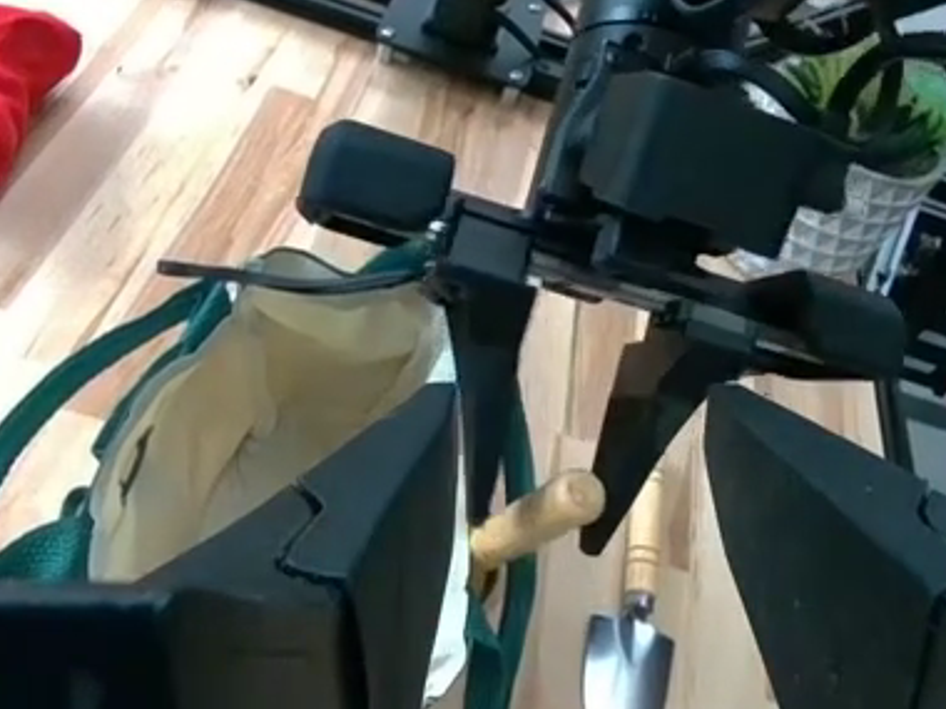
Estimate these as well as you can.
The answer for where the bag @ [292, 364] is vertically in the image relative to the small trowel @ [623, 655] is up.
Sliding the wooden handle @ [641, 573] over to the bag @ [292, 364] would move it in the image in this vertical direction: up.
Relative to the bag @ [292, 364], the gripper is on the right.
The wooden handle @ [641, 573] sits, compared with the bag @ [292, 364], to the right in the photo.
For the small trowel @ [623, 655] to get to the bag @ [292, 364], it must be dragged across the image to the left.
